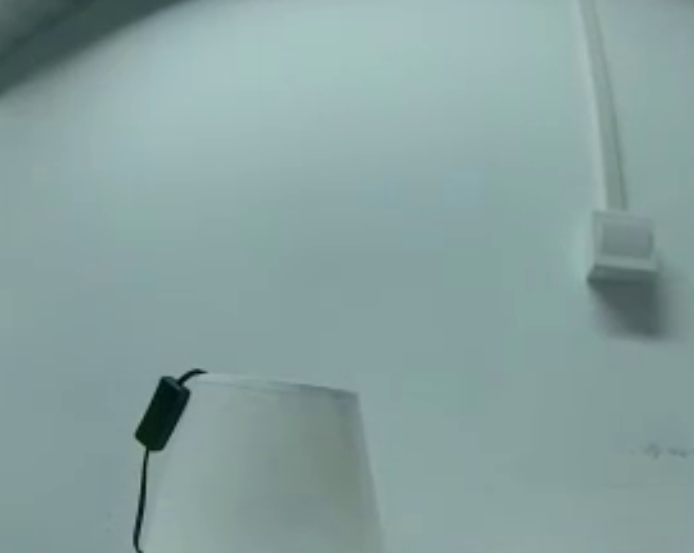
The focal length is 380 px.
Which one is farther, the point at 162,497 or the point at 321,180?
the point at 321,180

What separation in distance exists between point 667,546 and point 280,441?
0.462 m

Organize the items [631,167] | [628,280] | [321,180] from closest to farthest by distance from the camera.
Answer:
[628,280] < [631,167] < [321,180]

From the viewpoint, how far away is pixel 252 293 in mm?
609

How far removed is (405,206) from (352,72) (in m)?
0.329

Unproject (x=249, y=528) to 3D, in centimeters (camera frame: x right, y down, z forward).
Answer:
(-7.5, 16.1, 23.3)

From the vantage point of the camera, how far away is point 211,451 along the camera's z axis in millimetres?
265

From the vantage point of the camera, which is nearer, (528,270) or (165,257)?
(528,270)

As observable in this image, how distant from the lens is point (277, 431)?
10.67 inches

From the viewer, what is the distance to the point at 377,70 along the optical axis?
0.715m

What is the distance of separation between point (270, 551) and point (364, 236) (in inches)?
16.97

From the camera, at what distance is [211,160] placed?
0.761m

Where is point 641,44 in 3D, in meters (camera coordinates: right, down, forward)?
(0.507, -0.487, 0.577)

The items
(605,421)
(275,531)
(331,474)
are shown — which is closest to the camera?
(275,531)

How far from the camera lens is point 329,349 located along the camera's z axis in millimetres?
529

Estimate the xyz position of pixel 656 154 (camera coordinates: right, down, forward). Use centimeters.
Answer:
(45.4, -22.0, 47.9)

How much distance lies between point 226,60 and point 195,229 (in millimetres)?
443

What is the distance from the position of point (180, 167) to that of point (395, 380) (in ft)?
1.959

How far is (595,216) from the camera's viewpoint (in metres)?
0.429

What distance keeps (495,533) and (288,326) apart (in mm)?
392

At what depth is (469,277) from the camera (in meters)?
0.499

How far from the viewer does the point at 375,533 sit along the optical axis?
10.85 inches

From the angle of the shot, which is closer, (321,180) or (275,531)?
(275,531)
